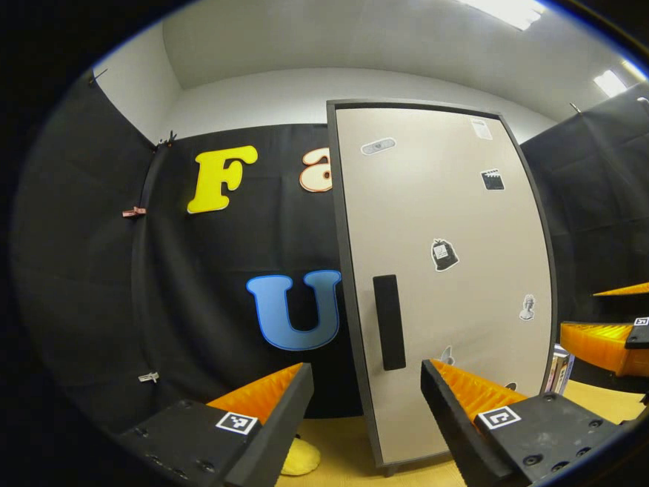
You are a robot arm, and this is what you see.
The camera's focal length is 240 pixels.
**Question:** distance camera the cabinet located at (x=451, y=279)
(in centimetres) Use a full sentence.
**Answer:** From the lens, the cabinet located at (x=451, y=279) is about 31 cm away.

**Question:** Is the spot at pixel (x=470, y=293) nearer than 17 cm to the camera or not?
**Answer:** No.

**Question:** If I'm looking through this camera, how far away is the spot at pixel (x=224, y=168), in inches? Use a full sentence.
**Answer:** The distance from the camera to the spot at pixel (x=224, y=168) is 35 in.

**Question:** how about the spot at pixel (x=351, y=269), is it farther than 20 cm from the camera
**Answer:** Yes.

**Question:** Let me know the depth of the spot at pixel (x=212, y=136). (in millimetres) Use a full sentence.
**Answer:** The spot at pixel (x=212, y=136) has a depth from the camera of 919 mm.

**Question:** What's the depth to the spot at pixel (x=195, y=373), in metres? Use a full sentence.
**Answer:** The depth of the spot at pixel (x=195, y=373) is 0.70 m.

